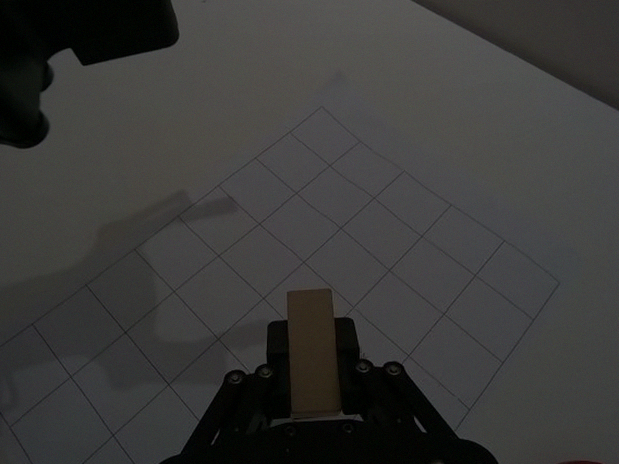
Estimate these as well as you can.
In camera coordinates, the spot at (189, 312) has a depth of 9.7 in.
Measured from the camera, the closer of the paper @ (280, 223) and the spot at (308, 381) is the spot at (308, 381).
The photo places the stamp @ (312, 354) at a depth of 6.4 in.
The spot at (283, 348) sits 6.5 in from the camera.
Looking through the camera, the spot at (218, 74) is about 13.3 in away.
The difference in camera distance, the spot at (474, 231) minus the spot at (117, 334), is 1.4 in.
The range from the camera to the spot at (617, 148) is 12.2 in.
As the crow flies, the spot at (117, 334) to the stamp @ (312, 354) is 5.3 in.
